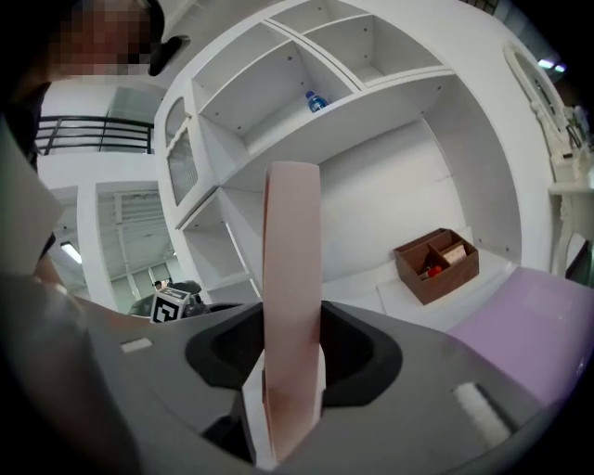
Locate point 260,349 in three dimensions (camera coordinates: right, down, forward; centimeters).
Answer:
(-2.5, 8.0, 7.9)

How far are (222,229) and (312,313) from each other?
2.114 feet

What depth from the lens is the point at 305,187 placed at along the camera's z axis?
0.308 feet

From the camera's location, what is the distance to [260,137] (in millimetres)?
533

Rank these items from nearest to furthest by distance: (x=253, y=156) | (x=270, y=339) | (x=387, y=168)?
(x=270, y=339) < (x=253, y=156) < (x=387, y=168)

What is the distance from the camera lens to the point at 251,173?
352 mm

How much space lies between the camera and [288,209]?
0.092 metres

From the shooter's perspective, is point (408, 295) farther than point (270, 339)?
Yes

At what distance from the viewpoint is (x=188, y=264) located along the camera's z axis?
0.939m

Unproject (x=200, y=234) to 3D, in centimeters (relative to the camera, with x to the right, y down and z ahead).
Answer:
(-38.8, 0.0, 51.0)

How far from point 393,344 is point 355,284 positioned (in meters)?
0.508

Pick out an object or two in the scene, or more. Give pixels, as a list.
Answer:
- blue bottle (316,100)

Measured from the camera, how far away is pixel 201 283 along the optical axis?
446 mm

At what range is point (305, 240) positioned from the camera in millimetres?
92

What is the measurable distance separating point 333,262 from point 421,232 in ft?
1.169

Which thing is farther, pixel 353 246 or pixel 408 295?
pixel 353 246

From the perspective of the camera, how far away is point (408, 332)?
0.042 metres

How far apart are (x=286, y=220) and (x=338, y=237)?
1.556ft
